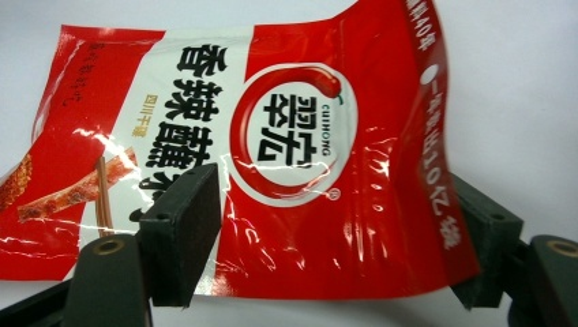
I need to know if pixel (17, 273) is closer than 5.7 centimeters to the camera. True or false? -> False
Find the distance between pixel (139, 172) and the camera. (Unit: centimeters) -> Roughly 13.2 centimeters from the viewpoint.
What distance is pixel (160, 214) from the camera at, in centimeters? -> Roughly 6.7 centimeters from the viewpoint.
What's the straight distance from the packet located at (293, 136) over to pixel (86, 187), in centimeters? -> About 9.4 centimeters apart.
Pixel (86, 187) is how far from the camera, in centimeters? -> 12.9 centimeters from the camera.
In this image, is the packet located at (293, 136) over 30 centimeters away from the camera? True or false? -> False
